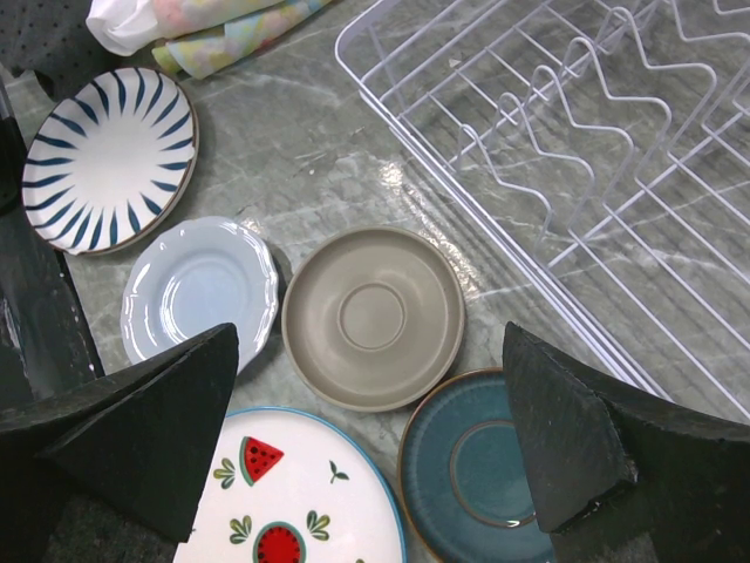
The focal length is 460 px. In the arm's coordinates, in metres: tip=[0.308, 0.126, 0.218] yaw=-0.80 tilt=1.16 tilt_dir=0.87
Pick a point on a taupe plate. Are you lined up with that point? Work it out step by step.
Taupe plate: at (373, 313)
Going straight down, the gripper lands at: (437, 375)
Gap right in the image ≈ -0.050 m
Gap up in the image ≈ 0.049 m
Image right, in the arm's axes = (cos(yaw), sin(yaw)) = (cos(-0.80), sin(-0.80)) = (0.697, -0.717)
Image up, in the arm's axes = (-sin(yaw), cos(yaw)) = (0.717, 0.697)
Move = gap right * image right + gap up * image up = -0.050 * (0.697, -0.717) + 0.049 * (0.717, 0.697) = (0.000, 0.070) m
Goal = tip + move = (0.308, 0.126) + (0.000, 0.070) = (0.308, 0.196) m
Distance to move = sqrt(0.000^2 + 0.070^2) = 0.070 m
Lined up (within 0.02 m)? 0.070 >= 0.02, so no
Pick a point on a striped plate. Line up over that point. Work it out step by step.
Striped plate: at (110, 161)
Going straight down, the gripper lands at: (437, 375)
Gap right in the image ≈ -0.325 m
Gap up in the image ≈ 0.214 m
Image right, in the arm's axes = (cos(yaw), sin(yaw)) = (cos(-0.80), sin(-0.80)) = (0.697, -0.717)
Image up, in the arm's axes = (-sin(yaw), cos(yaw)) = (0.717, 0.697)
Move = gap right * image right + gap up * image up = -0.325 * (0.697, -0.717) + 0.214 * (0.717, 0.697) = (-0.073, 0.382) m
Goal = tip + move = (0.308, 0.126) + (-0.073, 0.382) = (0.235, 0.508) m
Distance to move = sqrt((-0.073)^2 + 0.382^2) = 0.389 m
Already lined up (within 0.02 m)? 0.389 >= 0.02, so no
